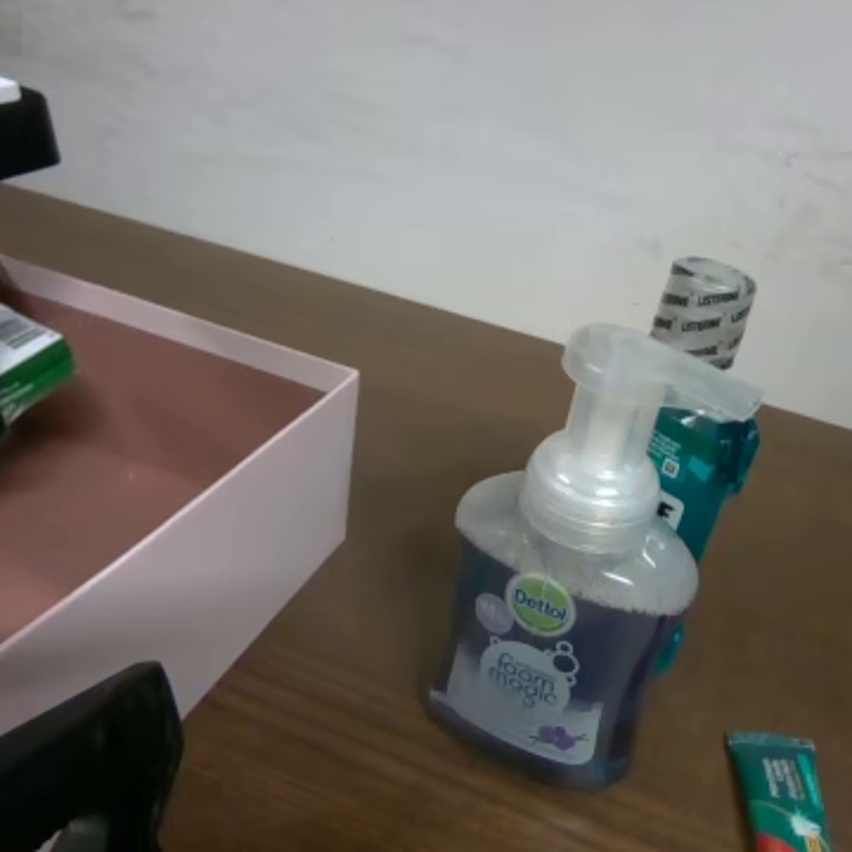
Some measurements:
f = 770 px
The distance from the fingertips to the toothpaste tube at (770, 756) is 24.3 centimeters.
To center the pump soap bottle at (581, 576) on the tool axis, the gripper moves 1.0 centimeters to the right and 7.0 centimeters down.
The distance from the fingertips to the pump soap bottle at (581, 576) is 14.2 centimeters.
